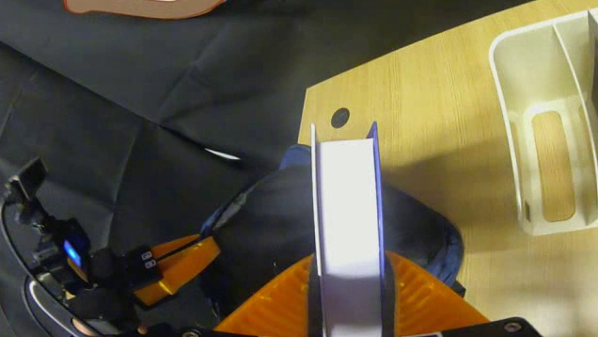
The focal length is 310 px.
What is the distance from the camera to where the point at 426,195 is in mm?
473

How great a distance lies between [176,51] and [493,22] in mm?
671

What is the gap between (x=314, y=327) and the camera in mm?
90

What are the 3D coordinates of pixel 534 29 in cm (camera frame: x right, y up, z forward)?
(25.2, 16.3, 21.9)

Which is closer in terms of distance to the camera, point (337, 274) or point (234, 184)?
point (337, 274)

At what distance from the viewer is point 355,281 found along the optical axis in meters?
0.13

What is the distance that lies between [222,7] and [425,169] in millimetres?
486

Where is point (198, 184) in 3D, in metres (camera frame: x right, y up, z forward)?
(-0.314, -0.061, 0.913)

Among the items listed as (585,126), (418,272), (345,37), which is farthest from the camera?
(345,37)

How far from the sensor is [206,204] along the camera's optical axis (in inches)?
37.11

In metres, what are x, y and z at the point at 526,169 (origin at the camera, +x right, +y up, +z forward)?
(0.312, -0.014, 0.335)

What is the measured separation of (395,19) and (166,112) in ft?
2.07

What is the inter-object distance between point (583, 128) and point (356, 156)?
388mm

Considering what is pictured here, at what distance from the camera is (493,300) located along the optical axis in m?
0.33

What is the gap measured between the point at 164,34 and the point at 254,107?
0.35 meters

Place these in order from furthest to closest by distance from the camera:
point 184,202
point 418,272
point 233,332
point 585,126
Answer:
1. point 184,202
2. point 585,126
3. point 418,272
4. point 233,332

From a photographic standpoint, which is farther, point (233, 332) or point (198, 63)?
point (198, 63)

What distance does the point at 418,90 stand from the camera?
21.22 inches

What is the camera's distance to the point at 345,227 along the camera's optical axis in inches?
5.29

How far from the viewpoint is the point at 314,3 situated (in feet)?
1.46

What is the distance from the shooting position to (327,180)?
5.57 inches

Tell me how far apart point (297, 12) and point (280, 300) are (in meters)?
0.52

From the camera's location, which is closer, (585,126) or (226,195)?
(585,126)
